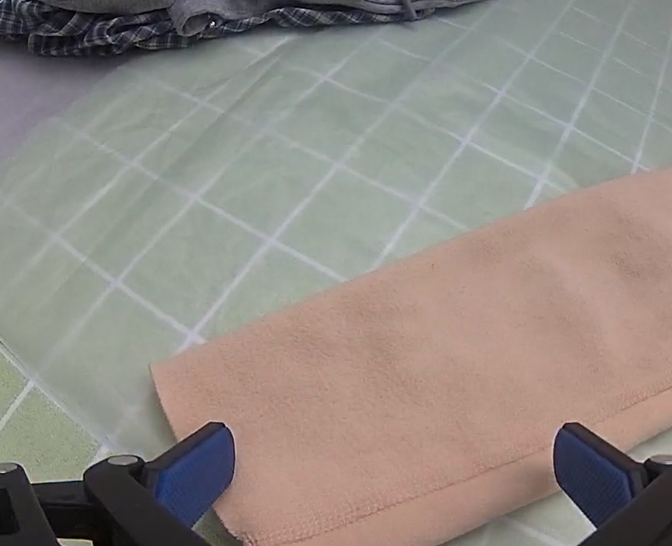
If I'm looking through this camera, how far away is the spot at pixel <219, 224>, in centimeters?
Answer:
Roughly 20.4 cm
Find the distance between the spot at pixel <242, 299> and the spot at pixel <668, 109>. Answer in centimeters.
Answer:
Roughly 26.0 cm
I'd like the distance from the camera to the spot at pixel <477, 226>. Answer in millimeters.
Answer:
Roughly 209 mm
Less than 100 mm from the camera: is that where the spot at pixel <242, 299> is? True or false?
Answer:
False
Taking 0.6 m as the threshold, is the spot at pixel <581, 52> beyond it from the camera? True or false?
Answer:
False
